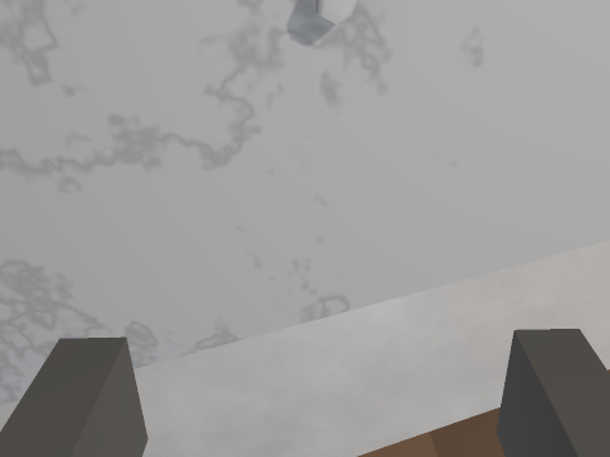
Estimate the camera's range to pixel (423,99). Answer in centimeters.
27.5 centimeters
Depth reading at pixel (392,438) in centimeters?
39.4 centimeters
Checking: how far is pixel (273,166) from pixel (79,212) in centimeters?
10.6 centimeters
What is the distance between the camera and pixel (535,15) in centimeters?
25.6 centimeters
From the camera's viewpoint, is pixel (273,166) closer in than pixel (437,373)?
Yes
